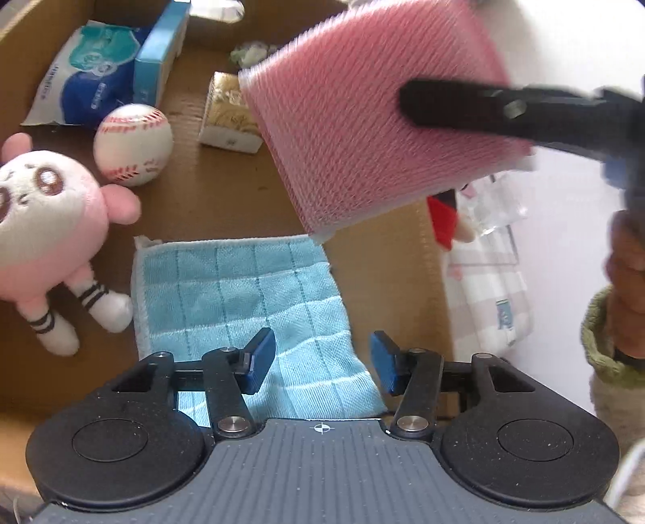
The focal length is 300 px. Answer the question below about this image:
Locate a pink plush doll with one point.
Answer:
(36, 225)

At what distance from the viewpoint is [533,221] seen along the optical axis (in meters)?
0.598

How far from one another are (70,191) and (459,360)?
0.356m

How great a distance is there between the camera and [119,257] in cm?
16.0

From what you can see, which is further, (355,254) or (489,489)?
(355,254)

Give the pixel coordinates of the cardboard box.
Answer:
(374, 258)

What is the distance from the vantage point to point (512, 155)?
86 mm

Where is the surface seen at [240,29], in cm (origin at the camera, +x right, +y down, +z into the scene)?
(-8.7, -24.3, 23.2)

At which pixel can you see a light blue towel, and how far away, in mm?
[250,306], 193 mm

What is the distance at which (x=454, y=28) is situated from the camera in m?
0.073

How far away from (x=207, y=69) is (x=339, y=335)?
0.902 ft

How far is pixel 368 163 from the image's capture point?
4.13 inches

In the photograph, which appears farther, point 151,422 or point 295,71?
point 295,71

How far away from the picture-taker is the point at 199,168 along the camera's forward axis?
0.693 ft

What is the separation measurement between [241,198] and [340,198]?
13.2 cm

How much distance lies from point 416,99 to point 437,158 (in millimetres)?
23

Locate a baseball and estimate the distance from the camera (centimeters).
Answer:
(133, 143), 14.7 centimeters

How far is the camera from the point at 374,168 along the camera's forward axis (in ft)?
0.345

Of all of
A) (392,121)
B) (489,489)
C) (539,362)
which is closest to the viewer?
(489,489)

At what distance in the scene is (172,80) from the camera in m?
0.215

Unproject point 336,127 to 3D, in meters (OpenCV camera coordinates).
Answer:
(0.004, -0.050, 0.101)

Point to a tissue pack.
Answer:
(84, 84)
